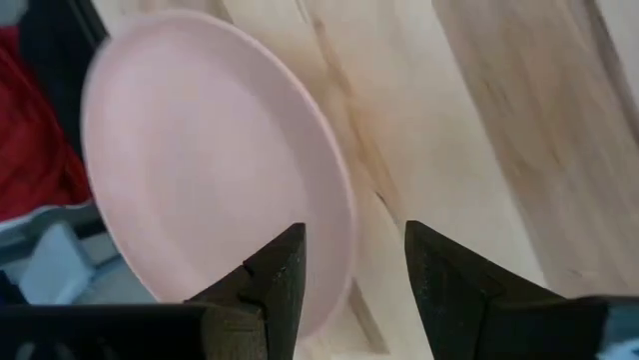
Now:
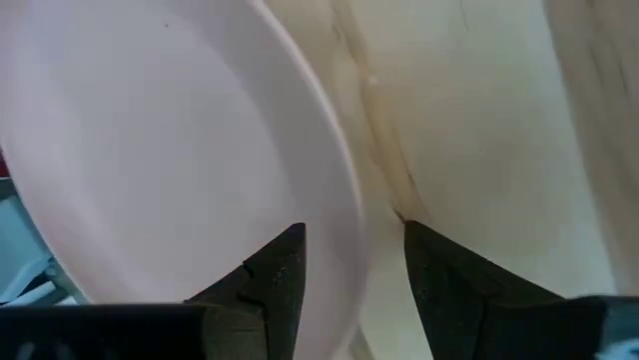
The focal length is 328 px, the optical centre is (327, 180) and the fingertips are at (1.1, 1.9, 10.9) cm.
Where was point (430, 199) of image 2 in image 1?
[401, 186]
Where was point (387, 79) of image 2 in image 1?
[365, 104]
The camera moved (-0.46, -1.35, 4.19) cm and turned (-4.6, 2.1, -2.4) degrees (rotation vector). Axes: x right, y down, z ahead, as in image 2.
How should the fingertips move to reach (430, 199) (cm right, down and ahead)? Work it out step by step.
Same point in image 1: (401, 186)
Lens distortion: small
With the camera's turn undone = (401, 186) rotated by (4.6, -2.1, 2.4) degrees = (389, 163)
Parallax in x = 389 − 430 = -41 px
Pixels from centre = 389 − 327 = 62 px
Depth = (focal length × move right − pixels from centre × move ahead) ÷ parallax = (328 × (-0.46) − 62 × 4.19) ÷ (-41) = (-150.88 − 259.78) ÷ (-41) = -410.66 ÷ (-41) = 10.0 cm
Right of the camera = (x − centre x) × depth ÷ focal length = (430 − 327) × 10.0 ÷ 328 = 3.1 cm
Down from the camera = (y − centre y) × depth ÷ focal length = (199 − 180) × 10.0 ÷ 328 = 0.6 cm
From the fingertips = (right, down, depth) − fingertips = (3.1, 0.6, 10.0) − (1.1, 1.9, 10.9) = (2.0, -1.3, -0.9) cm
Is that point where the fingertips would close? maybe
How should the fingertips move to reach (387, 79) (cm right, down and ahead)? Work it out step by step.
Same point in image 1: (365, 104)
Lens distortion: small
With the camera's turn undone = (365, 104) rotated by (4.6, -2.1, 2.4) degrees = (357, 77)
Parallax in x = 357 − 387 = -30 px
Pixels from centre = 357 − 327 = 30 px
Depth = (focal length × move right − pixels from centre × move ahead) ÷ parallax = (328 × (-0.46) − 30 × 4.19) ÷ (-30) = (-150.88 − 125.7) ÷ (-30) = -276.58 ÷ (-30) = 9.2 cm
Right of the camera = (x − centre x) × depth ÷ focal length = (387 − 327) × 9.2 ÷ 328 = 1.7 cm
Down from the camera = (y − centre y) × depth ÷ focal length = (79 − 180) × 9.2 ÷ 328 = -2.8 cm
From the fingertips = (right, down, depth) − fingertips = (1.7, -2.8, 9.2) − (1.1, 1.9, 10.9) = (0.6, -4.7, -1.7) cm
Is that point where the fingertips would close? no
